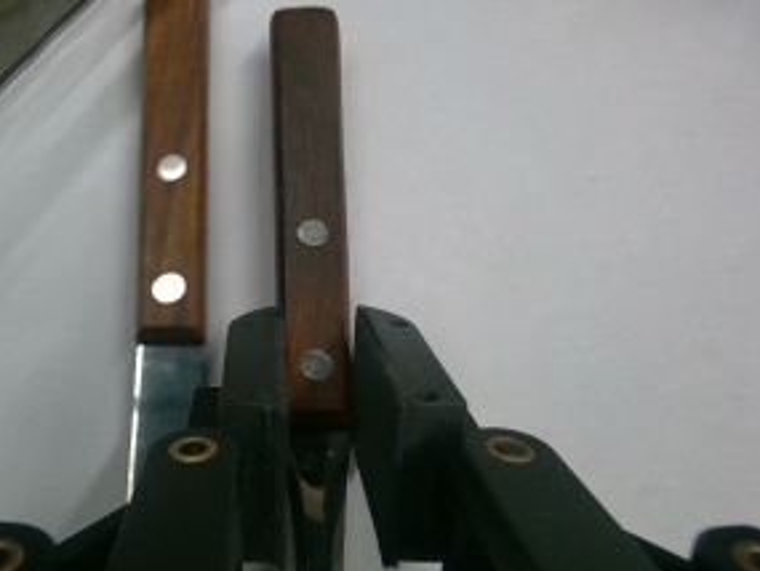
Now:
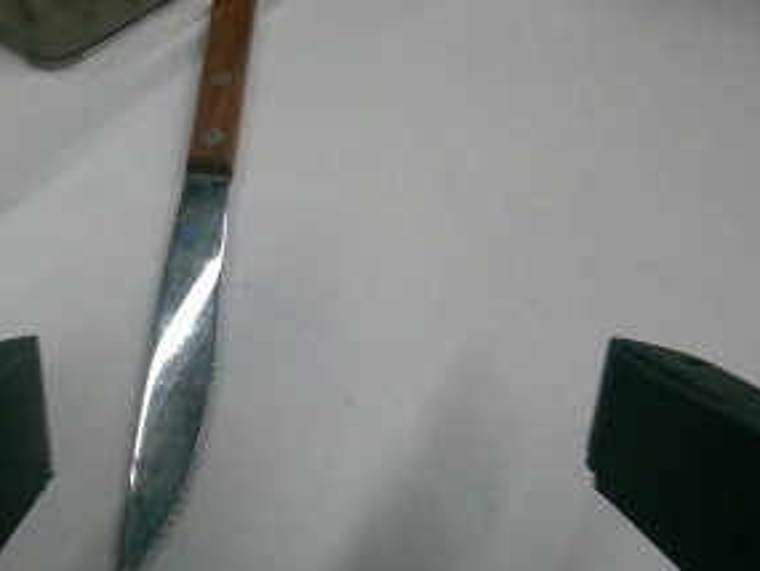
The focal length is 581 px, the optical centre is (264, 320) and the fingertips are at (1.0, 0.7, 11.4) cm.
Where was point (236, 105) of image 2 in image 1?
[197, 215]
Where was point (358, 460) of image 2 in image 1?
out of view
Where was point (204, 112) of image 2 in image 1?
[150, 238]
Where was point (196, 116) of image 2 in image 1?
[140, 244]
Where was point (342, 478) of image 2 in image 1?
out of view
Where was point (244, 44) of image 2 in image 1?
[198, 93]
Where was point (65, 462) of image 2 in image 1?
out of view
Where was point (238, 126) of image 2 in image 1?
[204, 248]
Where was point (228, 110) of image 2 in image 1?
[186, 229]
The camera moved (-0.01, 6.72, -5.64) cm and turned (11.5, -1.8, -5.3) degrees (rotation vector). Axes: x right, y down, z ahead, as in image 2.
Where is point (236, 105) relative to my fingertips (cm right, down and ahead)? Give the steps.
Same point in image 1: (197, 215)
Lens distortion: small
Corrected for the turn = (197, 215) rotated by (-11.5, 1.8, 5.3) degrees = (221, 328)
Disparity in y = 328 - 105 = 223 px
Pixels from centre = 328 - 320 = 8 px
Depth = (focal length * move down - pixels from centre * move ahead) / disparity = (581 * 6.72 - 8 * (-5.64)) / 223 = (3904.32 - (-45.12)) / 223 = 3949.44 / 223 = 17.7 cm
Right of the camera = (x - centre x) * depth / focal length = (236 - 264) * 17.7 / 581 = -0.9 cm
Down from the camera = (y - centre y) * depth / focal length = (105 - 320) * 17.7 / 581 = -6.5 cm
From the fingertips = (right, down, depth) - fingertips = (-0.9, -6.5, 17.7) - (1.0, 0.7, 11.4) = (-1.9, -7.2, 6.3) cm
Between the fingers? no
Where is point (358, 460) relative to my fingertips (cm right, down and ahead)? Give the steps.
Same point in image 1: out of view, so can't triangulate
Estimated depth ≈ 12.8 cm
Right of the camera = (x - centre x) * depth / focal length = (358 - 264) * 12.8 / 581 = 2.1 cm
Down from the camera = (y - centre y) * depth / focal length = (460 - 320) * 12.8 / 581 = 3.1 cm
From the fingertips = (right, down, depth) - fingertips = (2.1, 3.1, 12.8) - (1.0, 0.7, 11.4) = (1.1, 2.4, 1.4) cm
Between the fingers? no
